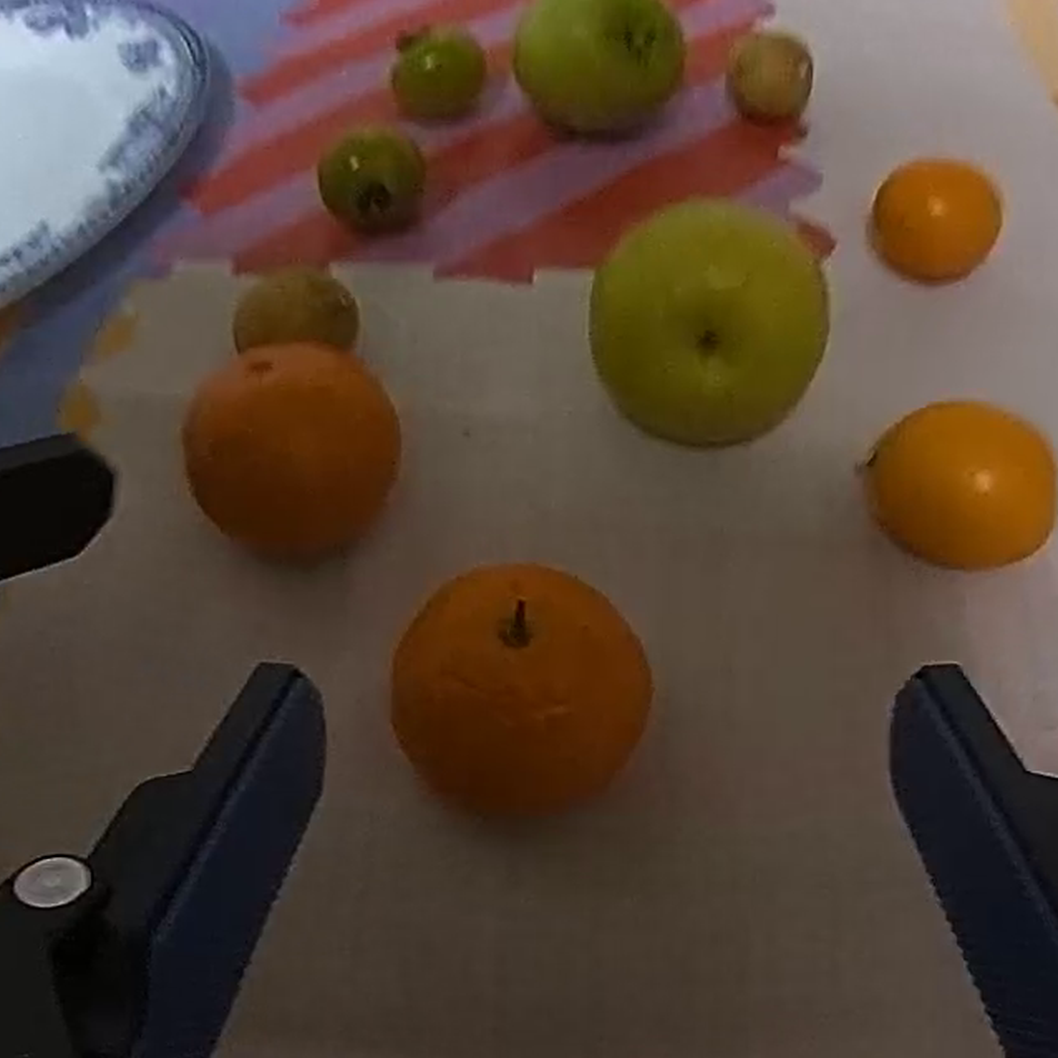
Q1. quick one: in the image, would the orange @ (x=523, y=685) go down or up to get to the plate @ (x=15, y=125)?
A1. up

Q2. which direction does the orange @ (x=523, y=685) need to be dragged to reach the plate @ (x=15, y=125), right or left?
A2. left

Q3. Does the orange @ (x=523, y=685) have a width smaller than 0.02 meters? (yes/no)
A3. no

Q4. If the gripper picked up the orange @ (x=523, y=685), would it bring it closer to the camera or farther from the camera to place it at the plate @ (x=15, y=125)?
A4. farther

